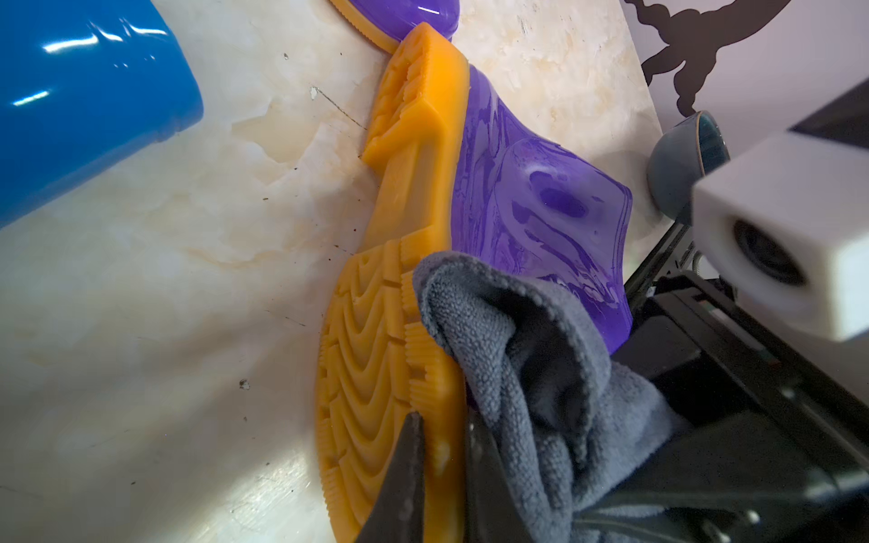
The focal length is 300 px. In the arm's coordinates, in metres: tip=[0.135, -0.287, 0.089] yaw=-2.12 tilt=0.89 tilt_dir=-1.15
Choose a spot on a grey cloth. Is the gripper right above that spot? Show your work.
Grey cloth: at (577, 419)
Spot straight below the gripper: (437, 433)
Error right in the picture: about 0.025 m
Error up in the picture: about 0.007 m
Picture right, in the arm's axes = (cos(yaw), sin(yaw)) = (cos(-2.12), sin(-2.12)) = (-0.522, -0.853)
Picture up, in the arm's axes = (-sin(yaw), cos(yaw)) = (0.853, -0.522)
Move = error right * picture right + error up * picture up = 0.025 * (-0.522, -0.853) + 0.007 * (0.853, -0.522) = (-0.007, -0.025) m
New position = tip + move = (0.135, -0.287) + (-0.007, -0.025) = (0.128, -0.312) m
Distance to move = sqrt((-0.007)^2 + (-0.025)^2) = 0.026 m
Lined up (within 0.02 m)? 0.026 >= 0.02, so no
